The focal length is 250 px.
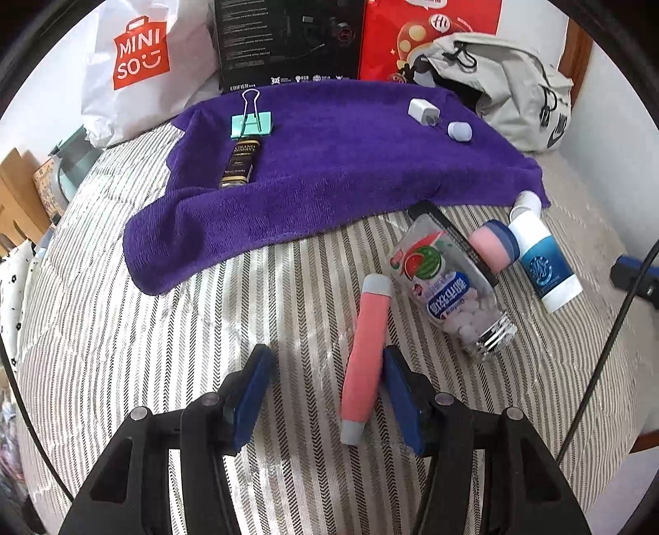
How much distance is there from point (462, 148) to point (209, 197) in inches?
10.48

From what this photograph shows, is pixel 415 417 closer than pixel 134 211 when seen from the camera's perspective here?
Yes

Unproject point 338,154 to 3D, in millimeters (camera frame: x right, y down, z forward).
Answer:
(11, -115, 201)

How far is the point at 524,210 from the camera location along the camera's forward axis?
0.521 feet

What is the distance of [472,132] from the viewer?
23.4 centimetres

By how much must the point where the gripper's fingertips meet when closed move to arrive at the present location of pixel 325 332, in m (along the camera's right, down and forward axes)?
(0.000, -0.010, 0.001)

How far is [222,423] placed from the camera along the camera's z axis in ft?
0.224

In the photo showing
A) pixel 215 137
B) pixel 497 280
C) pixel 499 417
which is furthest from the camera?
pixel 215 137

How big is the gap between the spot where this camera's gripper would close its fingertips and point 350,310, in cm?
2.6

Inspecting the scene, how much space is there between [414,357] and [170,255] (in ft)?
0.489

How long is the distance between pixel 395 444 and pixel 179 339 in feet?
0.424

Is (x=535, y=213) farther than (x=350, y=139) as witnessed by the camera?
No

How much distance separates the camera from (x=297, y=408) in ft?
0.364

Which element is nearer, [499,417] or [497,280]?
[499,417]

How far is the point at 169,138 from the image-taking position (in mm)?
244

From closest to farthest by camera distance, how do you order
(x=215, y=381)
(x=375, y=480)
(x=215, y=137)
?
1. (x=375, y=480)
2. (x=215, y=381)
3. (x=215, y=137)

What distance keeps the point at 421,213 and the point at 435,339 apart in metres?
0.088

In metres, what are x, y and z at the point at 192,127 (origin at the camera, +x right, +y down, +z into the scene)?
(-0.127, -0.151, 0.182)

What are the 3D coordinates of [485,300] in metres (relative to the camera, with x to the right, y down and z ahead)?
(0.079, 0.007, 0.107)

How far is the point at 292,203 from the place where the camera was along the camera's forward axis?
0.461 feet

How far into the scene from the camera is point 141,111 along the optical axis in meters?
0.219

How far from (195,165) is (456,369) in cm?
22.9

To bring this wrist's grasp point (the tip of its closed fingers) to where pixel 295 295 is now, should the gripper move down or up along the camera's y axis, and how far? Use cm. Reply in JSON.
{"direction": "up", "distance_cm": 2.9}

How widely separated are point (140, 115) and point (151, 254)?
0.979 feet

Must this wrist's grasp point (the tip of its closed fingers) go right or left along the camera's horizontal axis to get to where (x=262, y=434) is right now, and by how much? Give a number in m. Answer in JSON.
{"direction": "left", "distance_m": 0.030}

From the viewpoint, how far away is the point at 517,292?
0.475 ft

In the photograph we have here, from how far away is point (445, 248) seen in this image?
11.6cm
